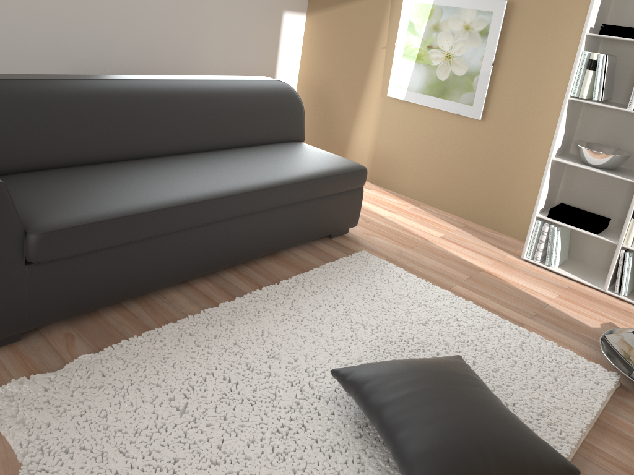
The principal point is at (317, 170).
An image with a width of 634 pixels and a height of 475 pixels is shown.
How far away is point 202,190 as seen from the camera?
8.14ft

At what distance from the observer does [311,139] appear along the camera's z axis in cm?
498

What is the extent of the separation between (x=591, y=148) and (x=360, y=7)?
2.10m

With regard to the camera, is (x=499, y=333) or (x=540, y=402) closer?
(x=540, y=402)

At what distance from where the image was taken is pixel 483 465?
1534 mm

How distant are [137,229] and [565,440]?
175 centimetres

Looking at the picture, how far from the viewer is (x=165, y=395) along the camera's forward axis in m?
1.82

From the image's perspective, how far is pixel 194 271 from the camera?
99.5 inches

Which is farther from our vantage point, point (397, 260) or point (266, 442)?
point (397, 260)

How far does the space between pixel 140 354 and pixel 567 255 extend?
2.68 m

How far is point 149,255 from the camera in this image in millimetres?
2308

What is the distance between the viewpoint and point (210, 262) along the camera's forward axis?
259 centimetres

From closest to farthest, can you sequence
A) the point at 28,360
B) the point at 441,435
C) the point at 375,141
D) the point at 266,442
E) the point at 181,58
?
the point at 441,435 < the point at 266,442 < the point at 28,360 < the point at 181,58 < the point at 375,141

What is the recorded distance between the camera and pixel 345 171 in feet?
10.4

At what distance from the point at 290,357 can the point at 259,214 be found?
32.2 inches

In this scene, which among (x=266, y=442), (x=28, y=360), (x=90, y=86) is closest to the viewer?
(x=266, y=442)

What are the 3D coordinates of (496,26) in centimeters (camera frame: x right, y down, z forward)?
(121, -97, 368)

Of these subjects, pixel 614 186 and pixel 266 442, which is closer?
pixel 266 442

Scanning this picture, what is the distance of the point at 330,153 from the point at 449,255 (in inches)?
38.2

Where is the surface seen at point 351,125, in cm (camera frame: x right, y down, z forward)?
(29, -38, 466)

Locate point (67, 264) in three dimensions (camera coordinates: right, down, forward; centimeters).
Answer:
(-93, 35, 204)

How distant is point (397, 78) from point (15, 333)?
3149mm

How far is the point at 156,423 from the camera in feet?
5.58
